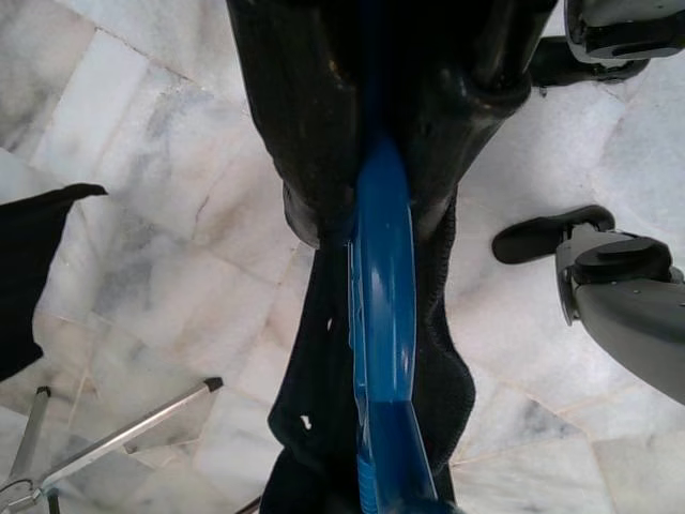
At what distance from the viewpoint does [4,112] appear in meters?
0.729

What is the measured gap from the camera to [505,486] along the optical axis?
75.7 cm

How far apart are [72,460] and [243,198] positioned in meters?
0.621

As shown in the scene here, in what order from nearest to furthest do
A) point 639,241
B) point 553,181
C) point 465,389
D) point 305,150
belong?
point 305,150 < point 465,389 < point 639,241 < point 553,181

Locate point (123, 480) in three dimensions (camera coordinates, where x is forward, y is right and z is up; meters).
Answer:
(0.849, -0.432, -0.448)

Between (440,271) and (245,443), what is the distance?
0.842 meters

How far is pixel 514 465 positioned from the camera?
764 mm

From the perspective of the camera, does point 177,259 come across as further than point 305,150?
Yes

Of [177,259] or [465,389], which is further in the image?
[177,259]

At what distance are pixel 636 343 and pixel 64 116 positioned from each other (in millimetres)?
857

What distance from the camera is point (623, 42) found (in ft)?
1.019

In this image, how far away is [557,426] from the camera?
2.570 feet

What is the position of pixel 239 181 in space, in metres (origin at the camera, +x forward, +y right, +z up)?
(0.773, -0.186, 0.125)

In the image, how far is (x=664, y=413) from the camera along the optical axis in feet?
2.671

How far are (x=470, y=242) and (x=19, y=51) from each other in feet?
2.666

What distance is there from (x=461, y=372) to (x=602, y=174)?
2.142 ft

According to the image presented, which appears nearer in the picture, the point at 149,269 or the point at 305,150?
the point at 305,150

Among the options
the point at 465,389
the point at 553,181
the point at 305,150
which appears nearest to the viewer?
the point at 305,150

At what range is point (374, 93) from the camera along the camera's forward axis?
0.063m

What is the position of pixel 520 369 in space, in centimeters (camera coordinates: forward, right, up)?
(79.1, 32.2, -21.5)

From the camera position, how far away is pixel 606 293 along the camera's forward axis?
30.9 centimetres

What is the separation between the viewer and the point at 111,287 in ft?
2.691

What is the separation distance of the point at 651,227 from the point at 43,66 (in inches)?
38.98
